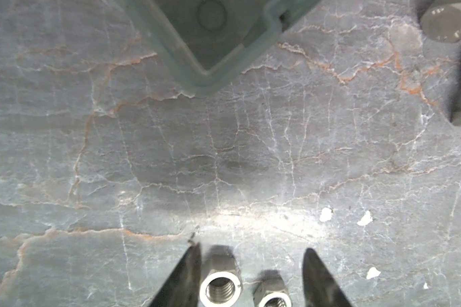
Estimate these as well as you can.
The silver screw near (x=454, y=14) lies ahead of the gripper tips, along the gripper axis, by 7.0 cm.
The alignment correction needed for the silver nut near (x=272, y=300) in the end effector's frame is 1.4 cm right and 6.9 cm down.
The left/right displacement of the silver screw near (x=454, y=14) relative to the tool tip is 11.0 cm right.
Judging by the wrist camera, the tool tip reaches alignment with the silver screw near (x=454, y=14) by moving up.
Along the gripper's pointing direction, the silver nut near (x=272, y=300) lies ahead of the fingertips by 2.1 cm.
